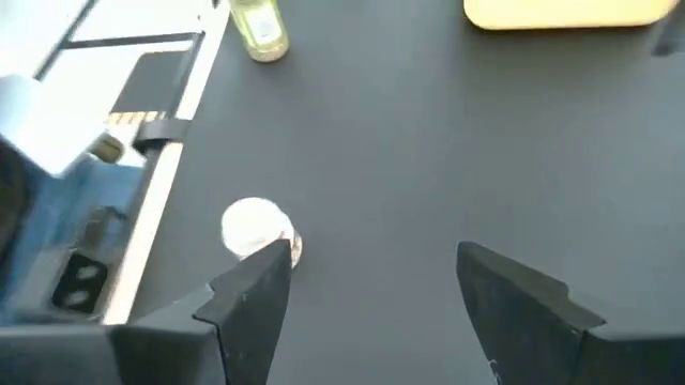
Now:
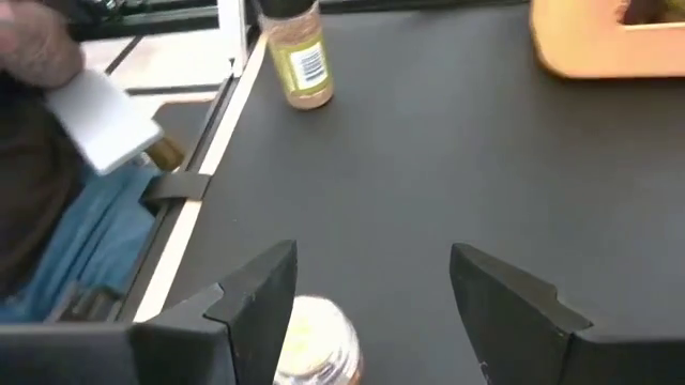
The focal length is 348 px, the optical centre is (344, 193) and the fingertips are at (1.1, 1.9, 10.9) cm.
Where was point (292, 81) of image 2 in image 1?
[250, 37]
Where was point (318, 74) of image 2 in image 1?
[273, 32]
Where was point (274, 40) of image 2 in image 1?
[233, 2]
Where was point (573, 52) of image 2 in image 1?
[490, 7]
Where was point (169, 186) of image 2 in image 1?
[153, 130]
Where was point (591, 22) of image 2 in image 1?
out of view
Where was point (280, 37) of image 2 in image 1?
[236, 1]
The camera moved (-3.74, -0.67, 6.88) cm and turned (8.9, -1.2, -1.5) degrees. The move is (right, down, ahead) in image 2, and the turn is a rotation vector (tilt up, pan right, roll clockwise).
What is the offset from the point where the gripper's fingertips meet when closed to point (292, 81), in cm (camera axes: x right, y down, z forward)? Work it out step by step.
Same point in image 1: (250, 37)
Lens distortion: small
Without the rotation = (250, 37) rotated by (-8.9, 1.2, 1.5) degrees = (266, 97)
Disparity in x = 266 − 292 = -26 px
Pixels from centre = 266 − 344 = -78 px
Depth = (focal length × move right − pixels from centre × move ahead) / disparity = (348 × (-3.74) − (-78) × 6.88) / (-26) = (-1301.52 − (-536.64)) / (-26) = -764.88 / (-26) = 29.4 cm
Right of the camera = (x − centre x) × depth / focal length = (292 − 344) × 29.4 / 348 = -4.4 cm
Down from the camera = (y − centre y) × depth / focal length = (81 − 193) × 29.4 / 348 = -9.5 cm
Offset = (right, down, depth) − fingertips = (-4.4, -9.5, 29.4) − (1.1, 1.9, 10.9) = (-5.5, -11.4, 18.5) cm
Between the fingers? no
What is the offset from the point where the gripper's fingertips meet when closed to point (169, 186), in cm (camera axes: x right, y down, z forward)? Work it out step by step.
Same point in image 1: (153, 130)
Lens distortion: small
Without the rotation = (153, 130) rotated by (-8.9, 1.2, 1.5) degrees = (166, 180)
Disparity in y = 180 − 186 = -6 px, too small to triangulate
Depth ≈ 27.3 cm
Right of the camera ≈ -13.9 cm
Down from the camera ≈ -0.5 cm
Offset = (right, down, depth) − fingertips = (-13.9, -0.5, 27.3) − (1.1, 1.9, 10.9) = (-15.0, -2.4, 16.4) cm
Between the fingers? no
